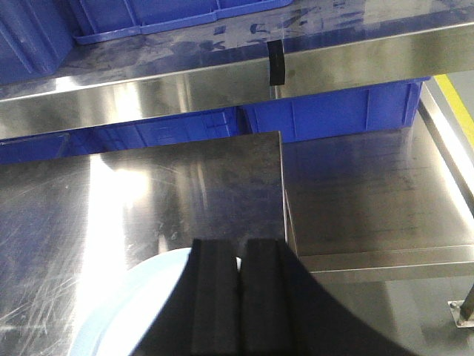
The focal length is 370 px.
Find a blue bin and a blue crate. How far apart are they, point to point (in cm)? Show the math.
Blue bin: pixel (37, 41), depth ≈ 51.0 cm
Blue crate: pixel (381, 107), depth ≈ 99.6 cm
Gap across the image ≈ 65.9 cm
Depth gap = 99.6 − 51.0 = 48.6 cm
Total distance = √(gap across the image² + depth gap²) = √(65.9² + 48.6²) = 81.9 cm
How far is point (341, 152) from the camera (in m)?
1.030
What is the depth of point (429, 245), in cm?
77.2
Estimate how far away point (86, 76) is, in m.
0.480
